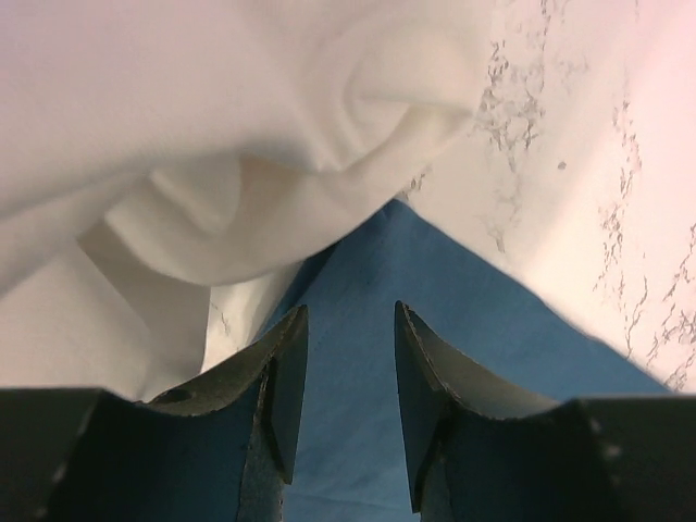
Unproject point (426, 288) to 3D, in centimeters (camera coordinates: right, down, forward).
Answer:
(3.0, 1.1, 17.7)

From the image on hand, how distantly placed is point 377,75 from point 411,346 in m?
0.069

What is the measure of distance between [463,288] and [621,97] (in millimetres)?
99

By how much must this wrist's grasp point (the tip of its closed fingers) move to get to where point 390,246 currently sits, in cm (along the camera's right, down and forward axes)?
(1.6, -2.5, 1.8)

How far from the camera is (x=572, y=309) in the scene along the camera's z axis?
20.1cm

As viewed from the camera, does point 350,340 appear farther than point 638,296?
No

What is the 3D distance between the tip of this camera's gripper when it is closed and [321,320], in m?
0.026

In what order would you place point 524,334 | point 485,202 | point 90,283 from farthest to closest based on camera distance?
1. point 524,334
2. point 485,202
3. point 90,283

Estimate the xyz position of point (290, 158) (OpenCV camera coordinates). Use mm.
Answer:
(-14, -23, 93)

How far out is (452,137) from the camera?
0.129 m

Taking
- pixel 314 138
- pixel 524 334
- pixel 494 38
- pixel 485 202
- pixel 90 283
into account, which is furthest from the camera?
pixel 524 334

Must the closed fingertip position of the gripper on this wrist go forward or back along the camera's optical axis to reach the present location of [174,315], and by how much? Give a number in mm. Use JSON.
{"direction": "back", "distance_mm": 39}

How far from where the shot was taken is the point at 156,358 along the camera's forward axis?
0.328 ft

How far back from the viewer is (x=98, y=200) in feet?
0.204

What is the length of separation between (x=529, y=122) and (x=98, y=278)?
0.154 meters

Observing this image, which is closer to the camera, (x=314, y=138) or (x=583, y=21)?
(x=314, y=138)

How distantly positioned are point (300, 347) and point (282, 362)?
0.098 feet

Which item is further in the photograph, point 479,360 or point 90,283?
point 479,360

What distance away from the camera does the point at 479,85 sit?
118mm

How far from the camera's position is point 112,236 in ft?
0.288

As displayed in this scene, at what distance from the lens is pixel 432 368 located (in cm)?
9.0

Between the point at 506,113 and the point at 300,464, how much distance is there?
17.5cm

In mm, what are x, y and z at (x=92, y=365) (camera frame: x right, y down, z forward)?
(-54, 21, 88)

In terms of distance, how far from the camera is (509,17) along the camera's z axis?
0.485ft

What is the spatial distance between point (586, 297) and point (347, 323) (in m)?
0.116

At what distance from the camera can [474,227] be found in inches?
6.85

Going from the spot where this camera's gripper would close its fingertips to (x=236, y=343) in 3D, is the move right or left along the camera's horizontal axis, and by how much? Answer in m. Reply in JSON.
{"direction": "left", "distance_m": 0.045}
